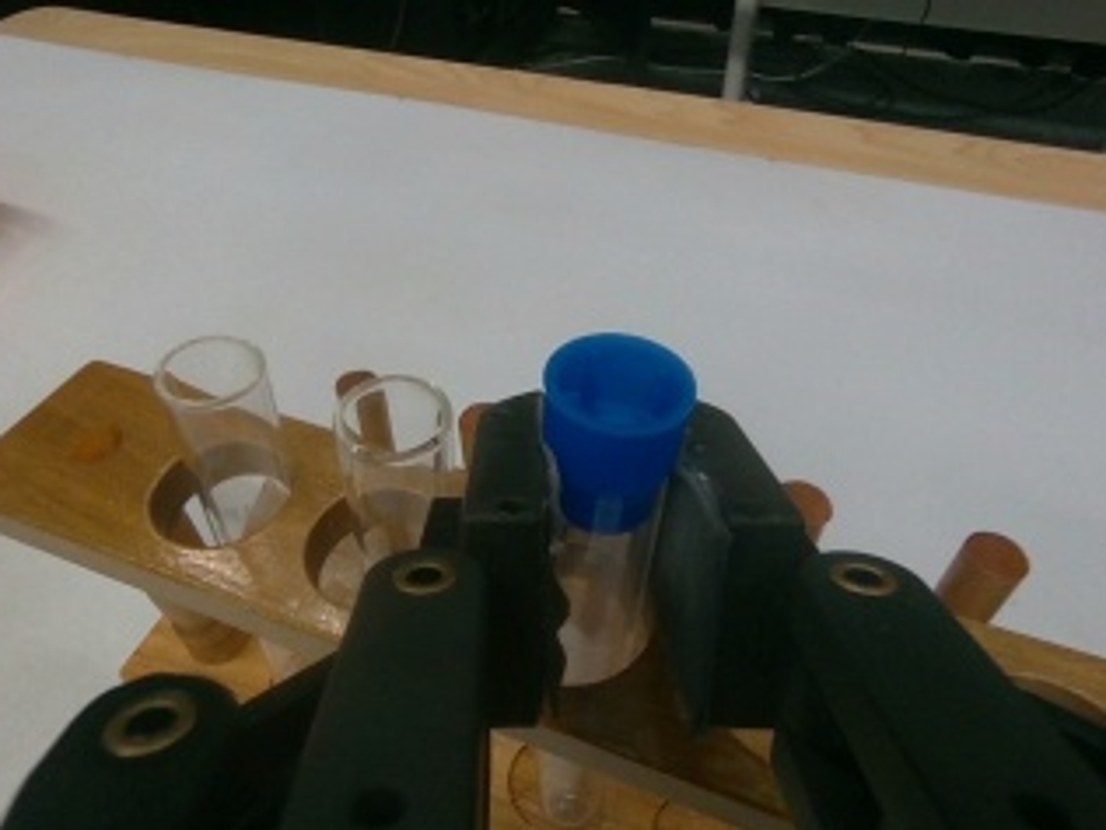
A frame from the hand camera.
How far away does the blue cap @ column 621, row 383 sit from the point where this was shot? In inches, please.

approx. 2.8 in

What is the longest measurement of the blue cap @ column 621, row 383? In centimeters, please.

approx. 1.9 cm

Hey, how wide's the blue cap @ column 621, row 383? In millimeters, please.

approx. 13 mm

